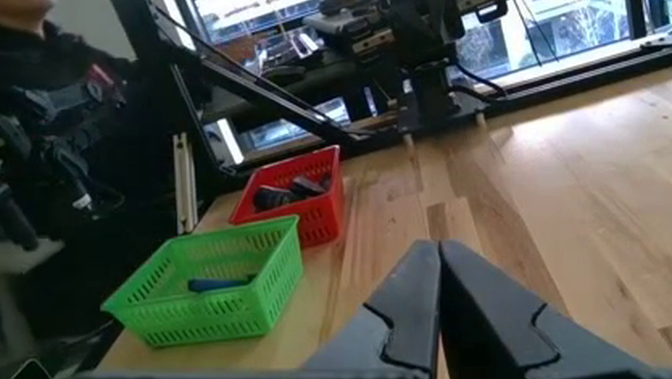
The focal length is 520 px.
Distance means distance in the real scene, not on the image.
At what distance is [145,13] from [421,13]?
38.0 centimetres

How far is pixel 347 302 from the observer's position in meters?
0.448

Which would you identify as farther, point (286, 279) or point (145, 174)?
point (145, 174)

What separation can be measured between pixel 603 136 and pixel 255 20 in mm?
3337

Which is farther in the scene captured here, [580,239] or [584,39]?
[584,39]

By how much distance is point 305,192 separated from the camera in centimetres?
57.6

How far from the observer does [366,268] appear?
1.601 feet

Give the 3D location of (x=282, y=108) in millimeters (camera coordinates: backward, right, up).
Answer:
(-754, -74, 116)

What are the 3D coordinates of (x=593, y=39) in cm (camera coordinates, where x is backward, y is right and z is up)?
(-333.0, 175.8, 102.1)

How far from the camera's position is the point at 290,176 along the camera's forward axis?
675mm

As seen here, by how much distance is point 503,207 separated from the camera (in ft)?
1.638

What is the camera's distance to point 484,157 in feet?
2.020

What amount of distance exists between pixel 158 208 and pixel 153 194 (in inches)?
1.63

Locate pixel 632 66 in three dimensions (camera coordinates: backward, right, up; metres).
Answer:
(-0.686, 0.420, 0.173)

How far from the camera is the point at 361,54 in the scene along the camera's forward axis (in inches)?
23.02

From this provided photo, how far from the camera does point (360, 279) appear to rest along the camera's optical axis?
0.472 meters

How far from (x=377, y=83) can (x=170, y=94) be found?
478 millimetres

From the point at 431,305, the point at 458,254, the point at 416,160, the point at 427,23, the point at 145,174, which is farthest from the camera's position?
the point at 145,174

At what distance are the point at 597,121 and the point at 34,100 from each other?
773 mm

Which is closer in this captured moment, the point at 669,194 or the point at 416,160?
the point at 669,194

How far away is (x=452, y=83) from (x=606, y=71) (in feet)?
0.735

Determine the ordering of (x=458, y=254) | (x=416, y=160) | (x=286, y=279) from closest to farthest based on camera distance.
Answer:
(x=458, y=254)
(x=286, y=279)
(x=416, y=160)

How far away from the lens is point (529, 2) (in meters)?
3.347
